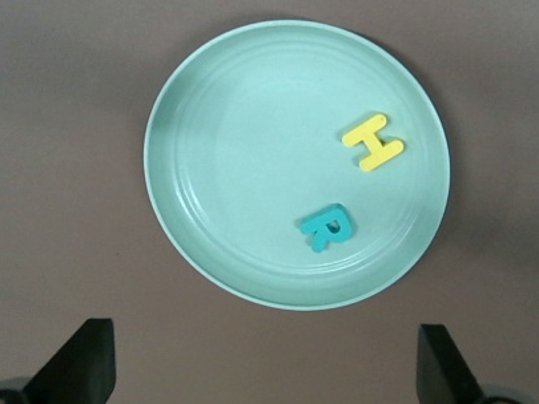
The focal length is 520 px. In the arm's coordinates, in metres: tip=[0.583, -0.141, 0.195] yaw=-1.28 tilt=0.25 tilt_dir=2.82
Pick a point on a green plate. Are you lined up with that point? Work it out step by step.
Green plate: pixel (246, 154)
Going straight down, the gripper lands at: (325, 163)
Gap right in the picture ≈ -0.054 m
Gap up in the picture ≈ 0.005 m
Picture right, in the arm's axes = (cos(yaw), sin(yaw)) = (cos(-1.28), sin(-1.28)) = (0.287, -0.958)
Picture up, in the arm's axes = (-sin(yaw), cos(yaw)) = (0.958, 0.287)
Move = gap right × picture right + gap up × picture up = -0.054 × (0.287, -0.958) + 0.005 × (0.958, 0.287) = (-0.011, 0.053) m
New position = tip + move = (0.583, -0.141) + (-0.011, 0.053) = (0.572, -0.088) m
Distance to move = √((-0.011)² + 0.053²) = 0.054 m
Lined up (within 0.02 m)? 0.054 ≥ 0.02, so no
